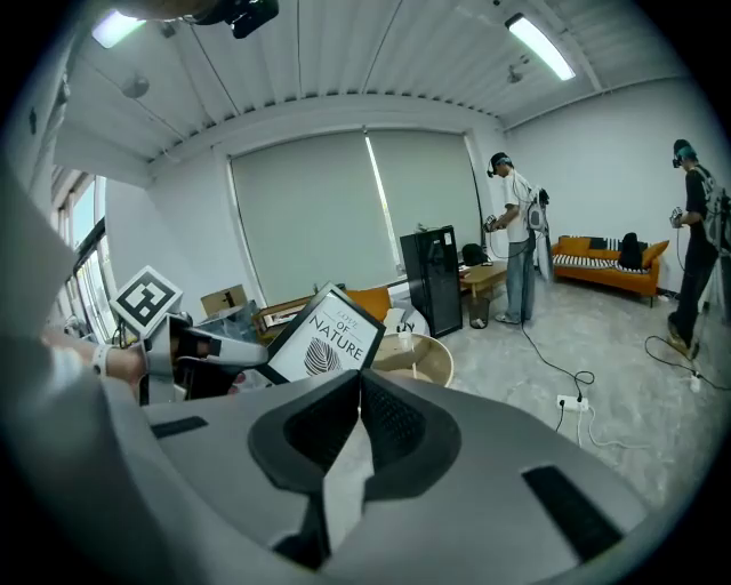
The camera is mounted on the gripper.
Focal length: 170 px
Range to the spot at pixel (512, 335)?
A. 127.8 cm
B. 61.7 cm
A
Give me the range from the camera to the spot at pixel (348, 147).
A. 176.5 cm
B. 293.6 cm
A
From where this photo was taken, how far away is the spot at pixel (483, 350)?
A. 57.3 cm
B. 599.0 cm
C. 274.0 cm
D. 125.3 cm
D
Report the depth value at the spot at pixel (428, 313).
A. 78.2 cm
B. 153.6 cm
B
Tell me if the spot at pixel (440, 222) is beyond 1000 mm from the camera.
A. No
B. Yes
B
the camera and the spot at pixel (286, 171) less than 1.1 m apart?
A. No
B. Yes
A
